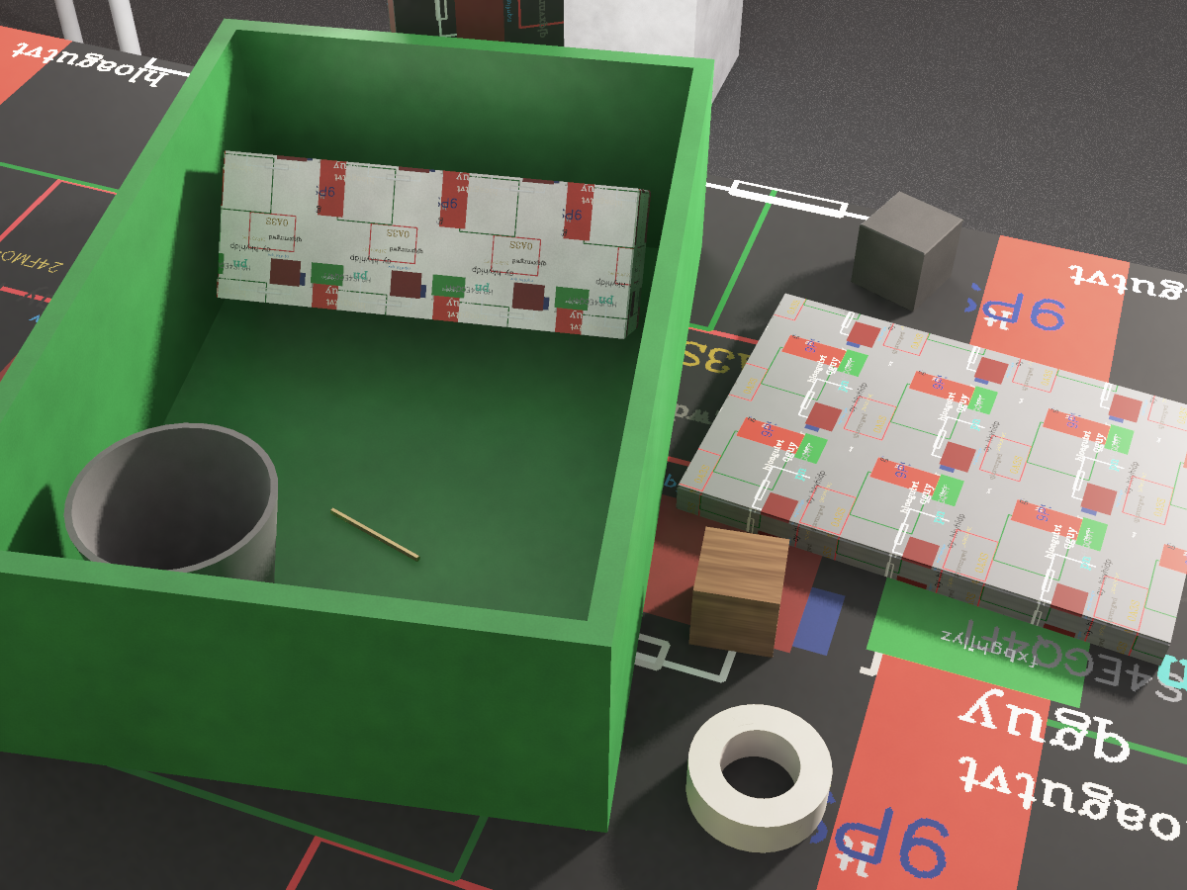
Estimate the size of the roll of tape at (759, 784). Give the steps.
Actual span: about 5.9 cm
Edge pixels: (759, 705), (759, 851)
Apparent span = 851 - 705 = 146 px
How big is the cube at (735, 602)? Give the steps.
Actual span: about 5.1 cm
Edge pixels: (729, 649), (746, 533)
Apparent span = sqrt((746 - 729)^2 + (649 - 533)^2) = 117 px
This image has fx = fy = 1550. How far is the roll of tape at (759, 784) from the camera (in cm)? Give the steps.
Depth = focal length * actual span / apparent span = 1550 * 5.9 / 146 = 62.6 cm
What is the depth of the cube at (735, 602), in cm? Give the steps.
Depth = focal length * actual span / apparent span = 1550 * 5.1 / 117 = 67.6 cm
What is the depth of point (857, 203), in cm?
234.5
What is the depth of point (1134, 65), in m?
2.62
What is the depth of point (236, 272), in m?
0.77
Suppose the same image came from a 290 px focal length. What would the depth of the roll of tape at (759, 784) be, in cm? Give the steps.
Depth = focal length * actual span / apparent span = 290 * 5.9 / 146 = 11.7 cm
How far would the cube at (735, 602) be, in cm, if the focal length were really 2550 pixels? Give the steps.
Depth = focal length * actual span / apparent span = 2550 * 5.1 / 117 = 111.2 cm
